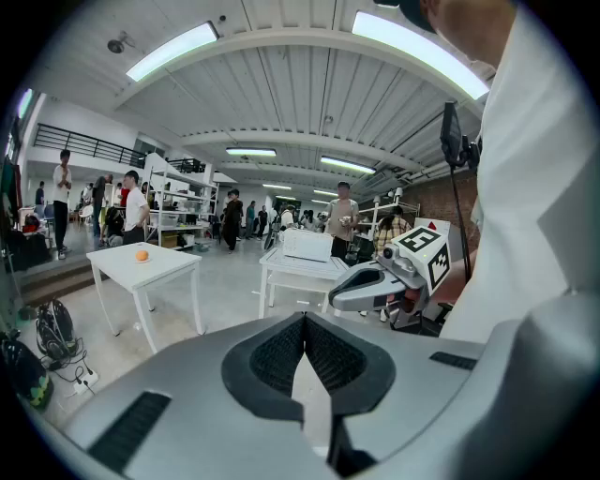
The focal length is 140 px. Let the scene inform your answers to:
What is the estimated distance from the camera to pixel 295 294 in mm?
2325

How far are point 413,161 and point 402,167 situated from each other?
0.35m

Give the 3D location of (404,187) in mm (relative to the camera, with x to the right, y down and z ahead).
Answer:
(3002, -1600, 3506)

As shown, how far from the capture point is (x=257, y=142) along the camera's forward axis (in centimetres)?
306.6

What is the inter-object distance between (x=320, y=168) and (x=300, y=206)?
5.901 ft

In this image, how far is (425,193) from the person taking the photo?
9.056 feet

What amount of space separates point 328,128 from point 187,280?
3.76m

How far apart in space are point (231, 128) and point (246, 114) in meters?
0.69

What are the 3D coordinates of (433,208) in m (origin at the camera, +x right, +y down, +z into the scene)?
(2.957, -0.736, 2.484)

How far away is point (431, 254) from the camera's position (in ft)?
0.47

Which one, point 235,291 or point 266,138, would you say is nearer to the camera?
point 235,291

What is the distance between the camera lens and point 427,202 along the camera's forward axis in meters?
2.66

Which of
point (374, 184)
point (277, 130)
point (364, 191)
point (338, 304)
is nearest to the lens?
point (338, 304)

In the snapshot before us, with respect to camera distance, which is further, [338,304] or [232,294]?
[232,294]

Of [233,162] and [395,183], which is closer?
[395,183]

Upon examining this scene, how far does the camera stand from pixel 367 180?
4.28 metres

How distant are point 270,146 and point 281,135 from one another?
852 millimetres

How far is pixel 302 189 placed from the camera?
5.40 meters

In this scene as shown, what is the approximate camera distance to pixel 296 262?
132.7 cm

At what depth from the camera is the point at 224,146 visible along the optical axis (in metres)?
3.25

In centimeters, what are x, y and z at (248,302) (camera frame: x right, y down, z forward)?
(-78.9, 89.9, 189.7)

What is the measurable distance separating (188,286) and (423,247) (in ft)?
8.76

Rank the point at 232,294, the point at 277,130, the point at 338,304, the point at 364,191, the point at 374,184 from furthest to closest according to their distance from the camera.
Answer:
the point at 364,191
the point at 374,184
the point at 277,130
the point at 232,294
the point at 338,304
